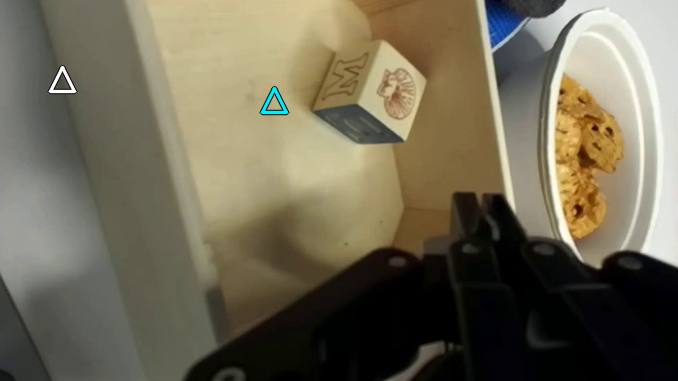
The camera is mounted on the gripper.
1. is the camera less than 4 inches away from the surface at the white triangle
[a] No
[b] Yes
[a] No
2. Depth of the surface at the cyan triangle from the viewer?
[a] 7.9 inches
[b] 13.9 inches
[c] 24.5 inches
[a] 7.9 inches
